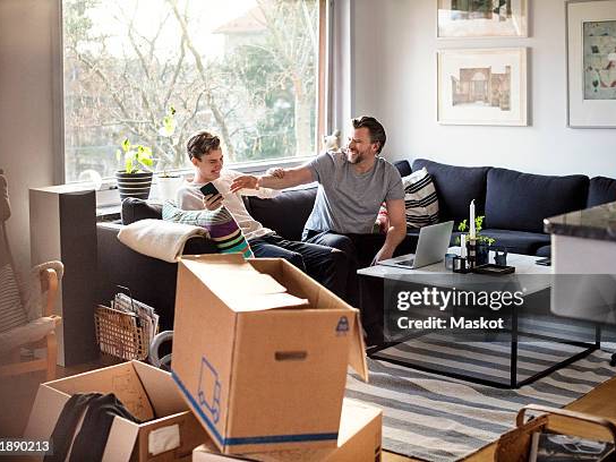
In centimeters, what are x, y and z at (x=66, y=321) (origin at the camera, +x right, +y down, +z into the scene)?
(-114, 42, 477)

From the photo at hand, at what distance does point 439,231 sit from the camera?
4980mm

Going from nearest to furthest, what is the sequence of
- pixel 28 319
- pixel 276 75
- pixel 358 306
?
pixel 28 319, pixel 358 306, pixel 276 75

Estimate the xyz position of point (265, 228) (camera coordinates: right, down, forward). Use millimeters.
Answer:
(-229, -15, 5461)

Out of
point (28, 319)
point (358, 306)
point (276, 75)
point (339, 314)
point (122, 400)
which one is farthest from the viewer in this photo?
point (276, 75)

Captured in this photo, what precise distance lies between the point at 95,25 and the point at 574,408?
3.07 metres

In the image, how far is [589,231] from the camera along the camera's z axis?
2711 millimetres

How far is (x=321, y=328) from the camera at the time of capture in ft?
8.59

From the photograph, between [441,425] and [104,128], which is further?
[104,128]

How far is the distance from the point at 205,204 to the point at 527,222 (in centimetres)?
216

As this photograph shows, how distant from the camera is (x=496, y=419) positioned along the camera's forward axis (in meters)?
4.08

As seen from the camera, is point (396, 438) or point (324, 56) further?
point (324, 56)

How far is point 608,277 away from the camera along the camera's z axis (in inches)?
108

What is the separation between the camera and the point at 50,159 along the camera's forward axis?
200 inches

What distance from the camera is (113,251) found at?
4951mm

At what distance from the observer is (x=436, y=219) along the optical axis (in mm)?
6365

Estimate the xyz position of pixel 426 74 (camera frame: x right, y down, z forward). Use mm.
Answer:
(801, -1061, 6845)

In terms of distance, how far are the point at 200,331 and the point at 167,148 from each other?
315cm

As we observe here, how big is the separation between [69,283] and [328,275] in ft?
4.15

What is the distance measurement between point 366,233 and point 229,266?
96.0 inches

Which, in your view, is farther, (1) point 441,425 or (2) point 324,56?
(2) point 324,56

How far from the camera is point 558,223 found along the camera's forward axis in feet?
9.15

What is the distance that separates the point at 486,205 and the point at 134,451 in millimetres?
3763
